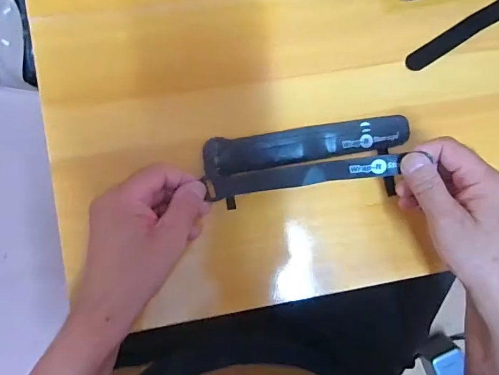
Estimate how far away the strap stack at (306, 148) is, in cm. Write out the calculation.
Edge pixels: (202, 159), (409, 132)
Actual size: about 20.3 cm
Size in the image = sqrt((409 - 202)^2 + (159 - 132)^2) = 209 px
Focal length: about 390 px
Depth = focal length * actual size / size in the image = 390 * 20.3 / 209 = 37.9 cm
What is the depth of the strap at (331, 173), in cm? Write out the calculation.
Edge pixels: (207, 191), (431, 157)
Actual size: about 20.2 cm
Size in the image = sqrt((431 - 207)^2 + (191 - 157)^2) = 227 px
Depth = focal length * actual size / size in the image = 390 * 20.2 / 227 = 34.7 cm
